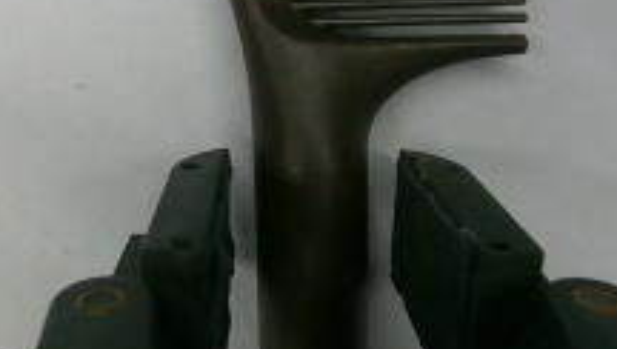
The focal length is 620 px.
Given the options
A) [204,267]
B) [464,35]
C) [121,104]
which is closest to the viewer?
[204,267]

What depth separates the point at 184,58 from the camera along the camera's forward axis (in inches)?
4.32

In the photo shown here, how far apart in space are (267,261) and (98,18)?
5.4 cm

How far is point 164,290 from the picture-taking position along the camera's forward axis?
0.07 meters

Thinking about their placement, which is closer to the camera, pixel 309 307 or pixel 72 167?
pixel 309 307

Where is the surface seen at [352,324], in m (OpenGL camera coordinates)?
(0.006, -0.021, -0.088)

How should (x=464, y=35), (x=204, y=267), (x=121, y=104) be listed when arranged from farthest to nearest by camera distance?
(x=121, y=104)
(x=464, y=35)
(x=204, y=267)

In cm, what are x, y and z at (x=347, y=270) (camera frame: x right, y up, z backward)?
(0.5, -1.3, -8.6)

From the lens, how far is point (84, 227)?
0.379 feet

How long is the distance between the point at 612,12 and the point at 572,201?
1.36 inches

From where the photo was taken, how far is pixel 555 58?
114 millimetres

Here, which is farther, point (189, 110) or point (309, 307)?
point (189, 110)

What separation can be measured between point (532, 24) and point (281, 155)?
0.186 feet

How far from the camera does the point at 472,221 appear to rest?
0.07 meters

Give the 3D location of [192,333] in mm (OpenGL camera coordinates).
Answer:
(-13, -17, -67)

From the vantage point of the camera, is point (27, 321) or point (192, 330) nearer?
point (192, 330)

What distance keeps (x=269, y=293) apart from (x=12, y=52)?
6.4 centimetres

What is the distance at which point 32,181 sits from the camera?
11.3cm

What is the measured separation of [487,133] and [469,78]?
11 millimetres

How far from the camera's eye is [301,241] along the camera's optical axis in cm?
8.4

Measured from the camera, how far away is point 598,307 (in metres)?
0.07

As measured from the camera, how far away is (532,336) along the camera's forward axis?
2.72 inches
